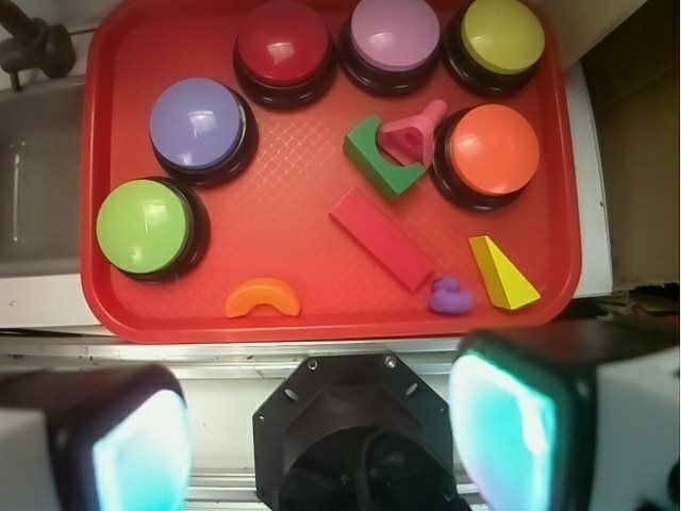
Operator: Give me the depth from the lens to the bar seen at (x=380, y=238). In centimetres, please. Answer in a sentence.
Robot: The camera is separated from the bar seen at (x=380, y=238) by 28.1cm.
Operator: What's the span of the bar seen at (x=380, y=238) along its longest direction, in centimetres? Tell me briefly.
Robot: The estimated length of the bar seen at (x=380, y=238) is 9.4cm.
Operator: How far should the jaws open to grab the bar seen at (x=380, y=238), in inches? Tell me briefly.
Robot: Width-wise, the bar seen at (x=380, y=238) comes in at 1.2in.
